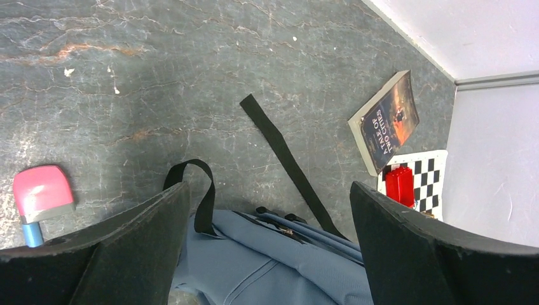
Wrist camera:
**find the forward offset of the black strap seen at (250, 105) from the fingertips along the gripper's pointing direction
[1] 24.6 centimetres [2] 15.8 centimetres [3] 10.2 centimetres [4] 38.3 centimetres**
[1]

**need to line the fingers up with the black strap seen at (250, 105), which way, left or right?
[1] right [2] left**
[2]

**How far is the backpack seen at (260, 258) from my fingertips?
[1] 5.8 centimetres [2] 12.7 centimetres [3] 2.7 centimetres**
[2]

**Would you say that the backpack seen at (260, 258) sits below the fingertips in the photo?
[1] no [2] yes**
[2]

